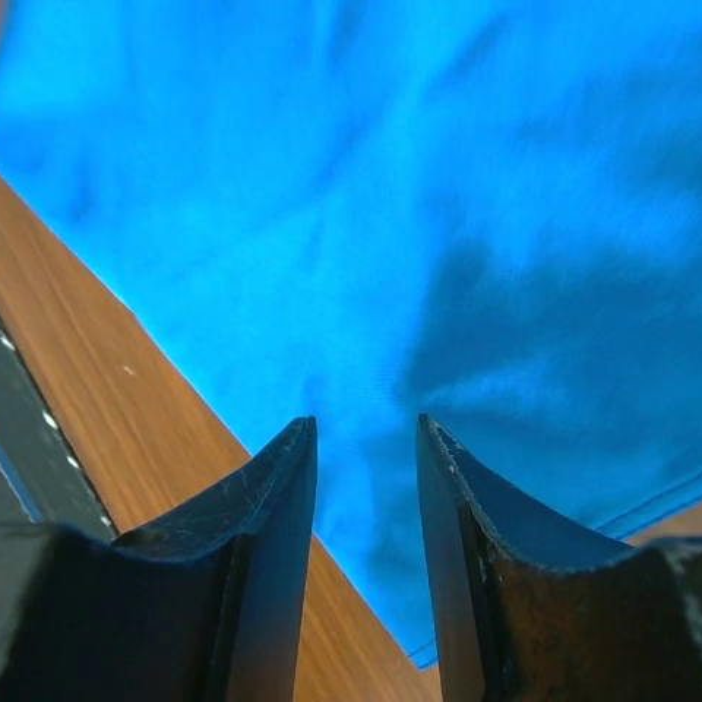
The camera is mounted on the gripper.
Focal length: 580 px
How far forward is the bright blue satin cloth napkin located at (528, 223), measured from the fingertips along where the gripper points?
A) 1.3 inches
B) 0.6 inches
A) 1.3 inches
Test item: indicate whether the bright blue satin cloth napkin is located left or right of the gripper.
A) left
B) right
B) right
